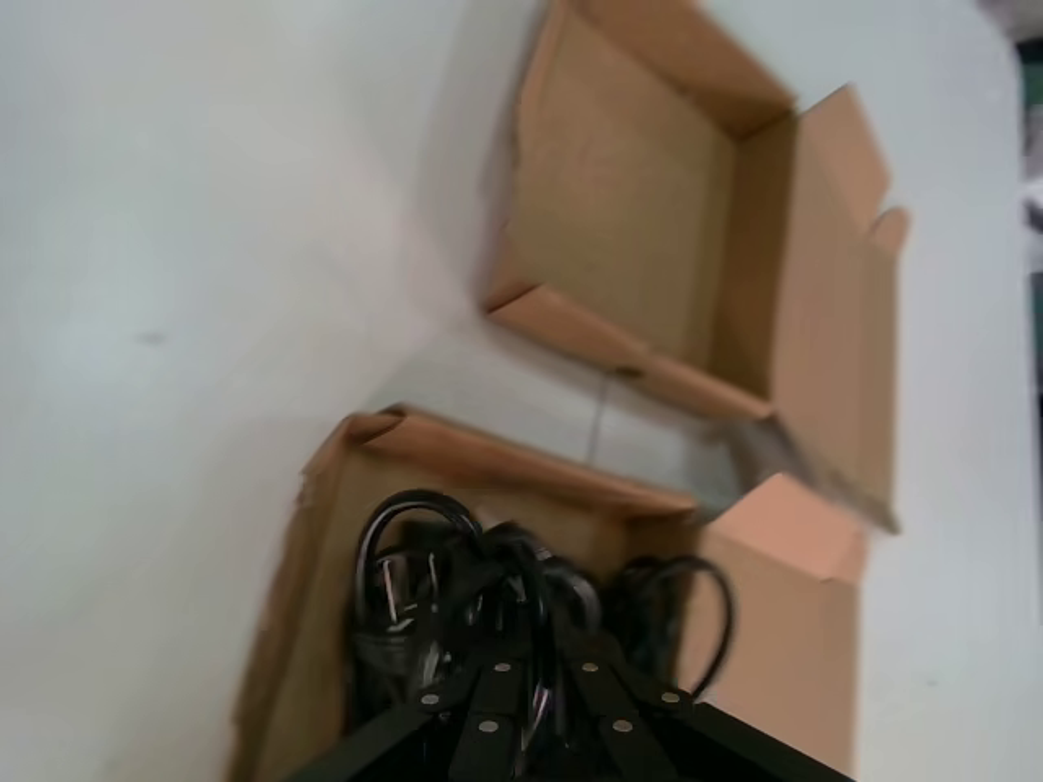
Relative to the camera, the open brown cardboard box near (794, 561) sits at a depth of sixteen inches.
